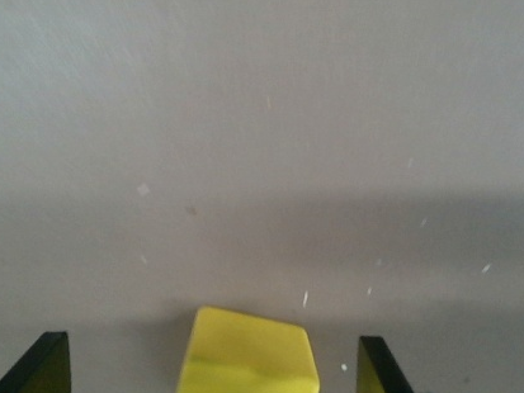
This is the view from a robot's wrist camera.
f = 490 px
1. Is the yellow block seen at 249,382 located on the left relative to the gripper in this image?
no
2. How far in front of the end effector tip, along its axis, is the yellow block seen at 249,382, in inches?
0.3in
